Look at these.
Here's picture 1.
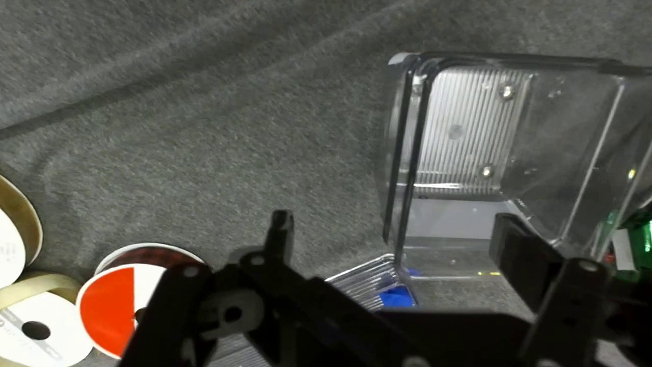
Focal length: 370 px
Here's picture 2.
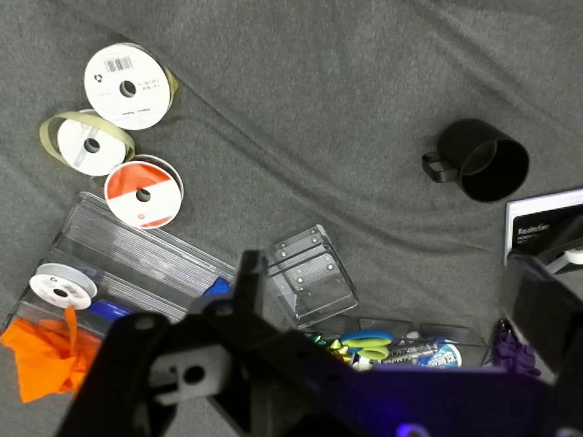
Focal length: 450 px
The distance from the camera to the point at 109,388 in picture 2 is 86 mm.
